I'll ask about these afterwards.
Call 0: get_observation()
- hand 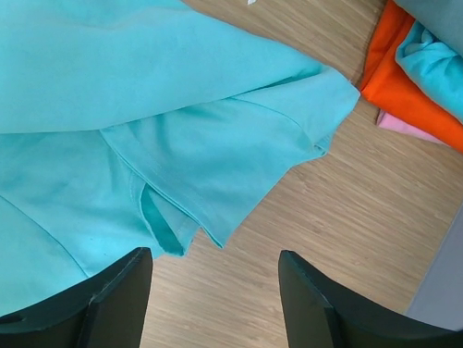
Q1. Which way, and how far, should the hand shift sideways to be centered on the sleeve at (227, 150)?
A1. Roughly 0.009 m right for the sleeve at (227, 150).

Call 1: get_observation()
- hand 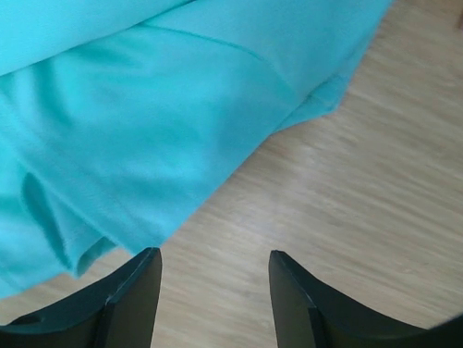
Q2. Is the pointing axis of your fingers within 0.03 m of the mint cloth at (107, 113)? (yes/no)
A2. no

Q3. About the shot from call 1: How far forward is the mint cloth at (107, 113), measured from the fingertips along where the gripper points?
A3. Close to 0.086 m.

